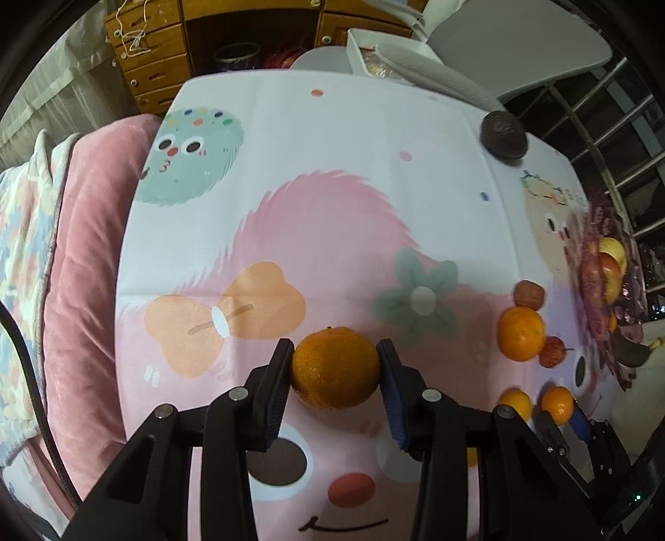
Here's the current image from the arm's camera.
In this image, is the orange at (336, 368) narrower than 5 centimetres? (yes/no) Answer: yes
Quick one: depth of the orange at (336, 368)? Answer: 9.0 centimetres
